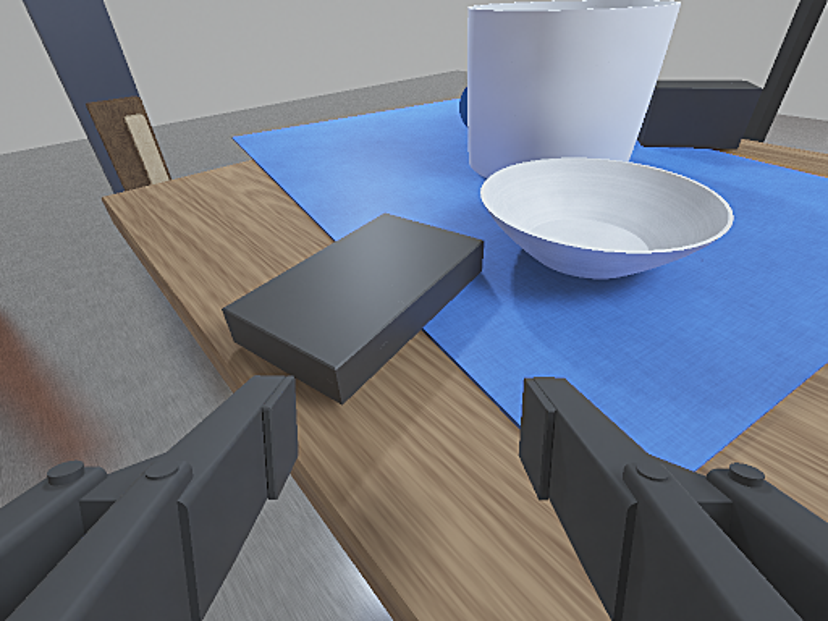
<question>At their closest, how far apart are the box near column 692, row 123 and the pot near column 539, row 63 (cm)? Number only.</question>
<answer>4.0</answer>
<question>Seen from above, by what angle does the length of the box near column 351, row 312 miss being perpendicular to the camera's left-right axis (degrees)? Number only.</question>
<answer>36</answer>
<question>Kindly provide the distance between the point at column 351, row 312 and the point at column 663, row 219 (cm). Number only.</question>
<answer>22.5</answer>
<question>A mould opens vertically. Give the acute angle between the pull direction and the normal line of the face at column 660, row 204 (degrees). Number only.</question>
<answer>47</answer>
